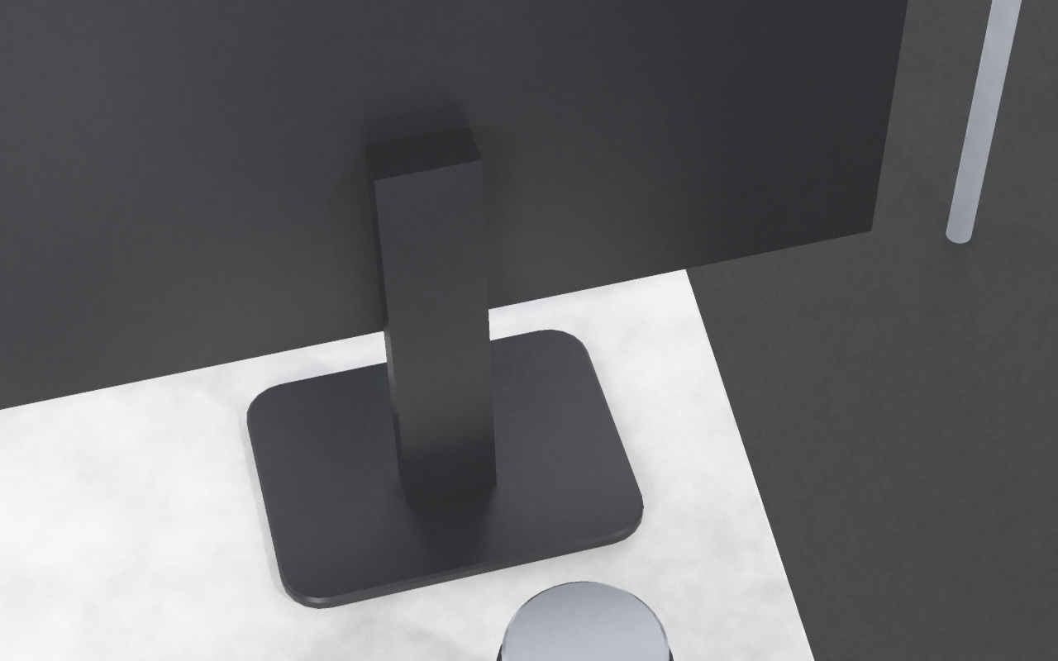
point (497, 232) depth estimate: 1.086 m.
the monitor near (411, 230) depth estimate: 1.030 m.
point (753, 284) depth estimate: 2.210 m.
